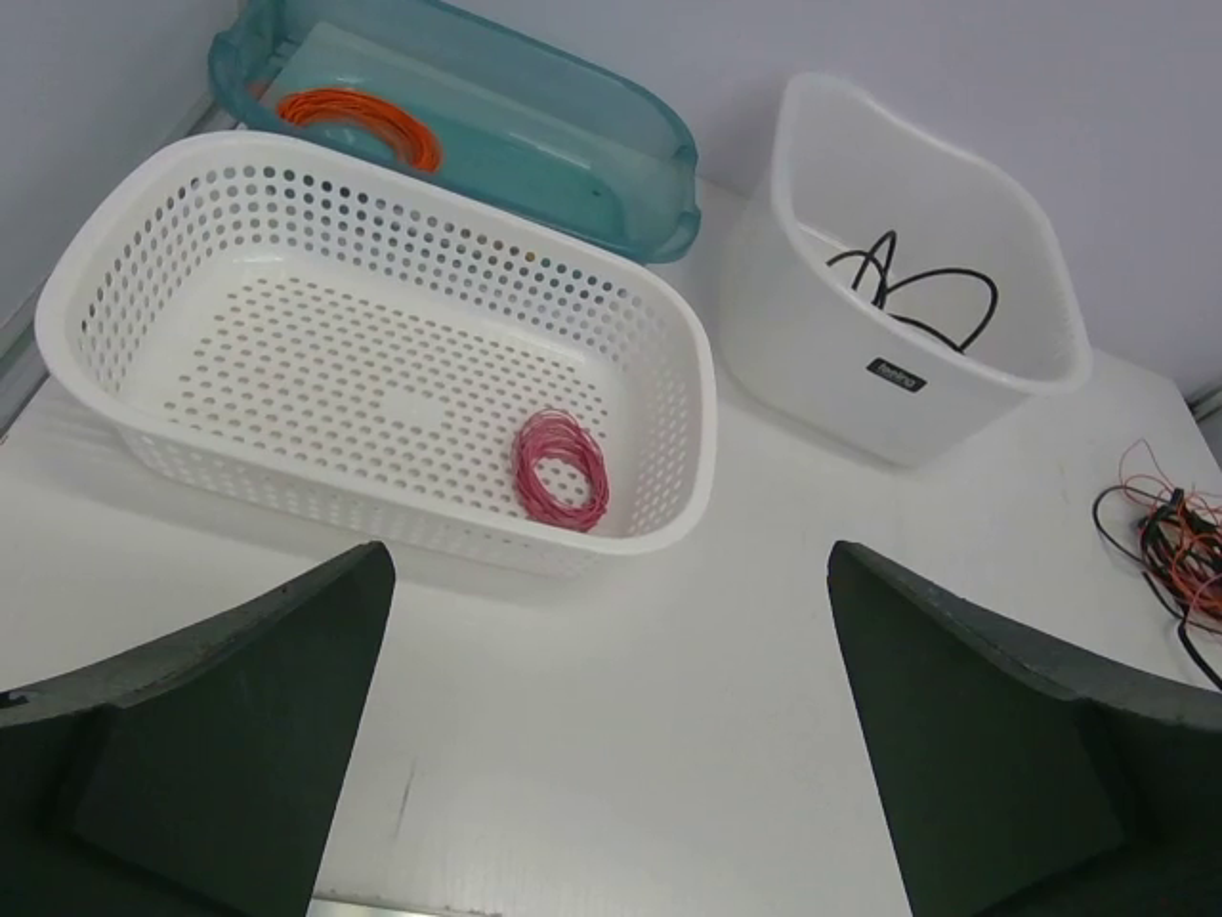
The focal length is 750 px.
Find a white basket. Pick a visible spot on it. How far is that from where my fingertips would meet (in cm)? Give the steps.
Where the fingertips would meet: pixel (607, 556), depth ≈ 14.9 cm
White basket: pixel (312, 333), depth ≈ 50.1 cm
Ahead = object depth - fingertip depth = 50.1 - 14.9 = 35.2 cm
Right of the fingertips ≈ -20.2 cm
Down from the fingertips ≈ -10.9 cm
Distance = √(ahead² + right² + down²) = √(35.2² + (-20.2)² + (-10.9)²) = 42.0 cm
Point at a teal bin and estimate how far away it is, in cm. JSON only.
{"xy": [548, 138], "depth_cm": 72.3}
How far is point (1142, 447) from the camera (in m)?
0.845
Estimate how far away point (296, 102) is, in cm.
61.5
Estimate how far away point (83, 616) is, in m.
0.365
